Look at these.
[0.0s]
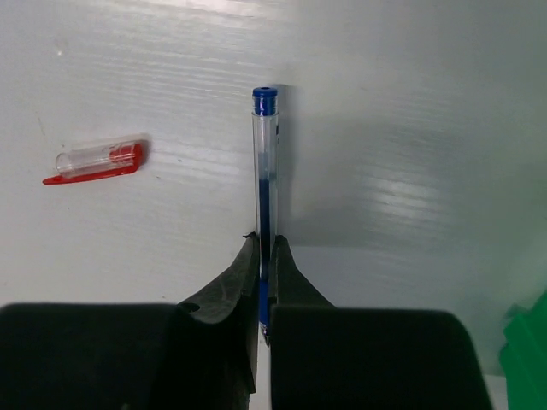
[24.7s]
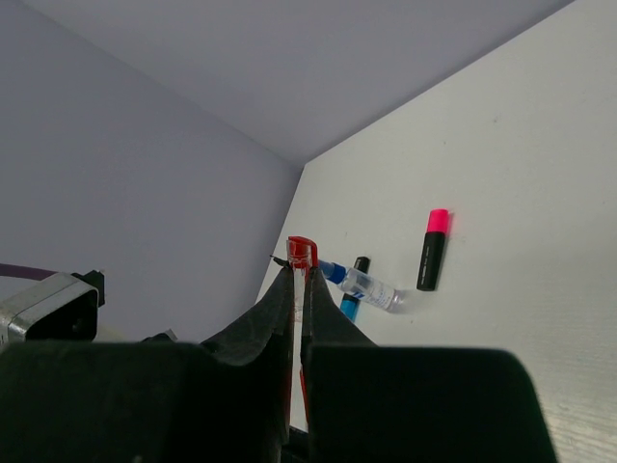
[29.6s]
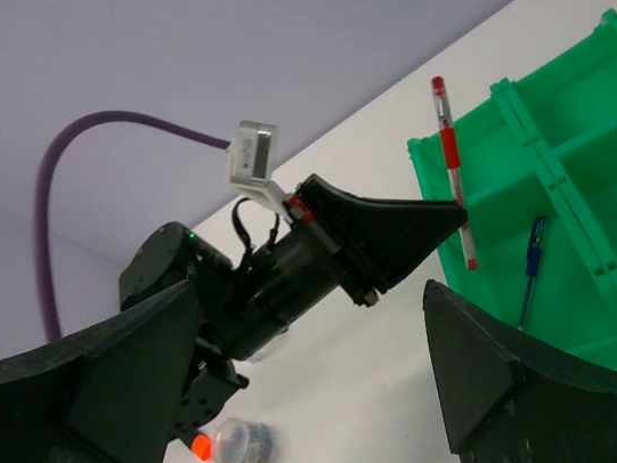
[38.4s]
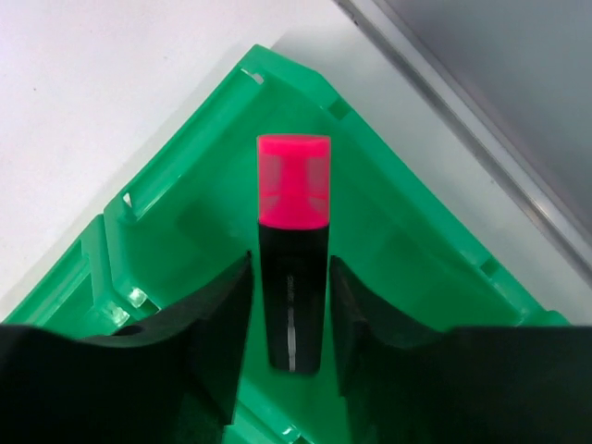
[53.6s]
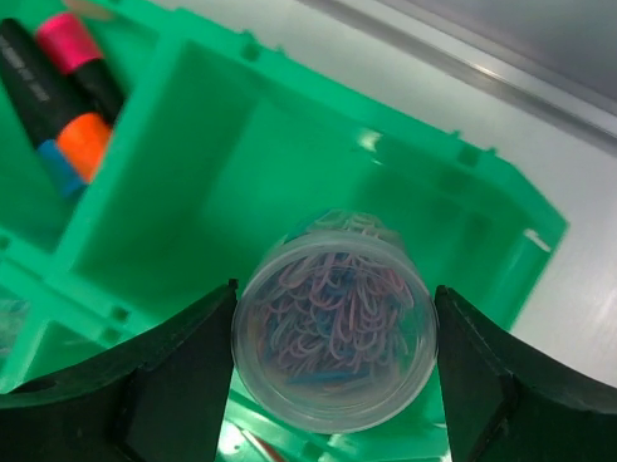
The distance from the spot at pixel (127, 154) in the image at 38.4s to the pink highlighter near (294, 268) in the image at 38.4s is 142 millimetres.
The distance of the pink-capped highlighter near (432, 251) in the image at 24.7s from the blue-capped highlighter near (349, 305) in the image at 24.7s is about 155 millimetres.
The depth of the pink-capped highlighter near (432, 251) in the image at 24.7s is 457 millimetres.
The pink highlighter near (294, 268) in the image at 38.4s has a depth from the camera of 139 millimetres.
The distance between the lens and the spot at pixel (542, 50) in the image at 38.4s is 175 millimetres.
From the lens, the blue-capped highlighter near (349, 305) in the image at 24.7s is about 549 millimetres away.
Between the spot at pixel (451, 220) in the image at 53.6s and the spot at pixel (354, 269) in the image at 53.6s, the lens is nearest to the spot at pixel (354, 269) in the image at 53.6s.
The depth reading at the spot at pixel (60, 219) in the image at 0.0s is 162 millimetres.
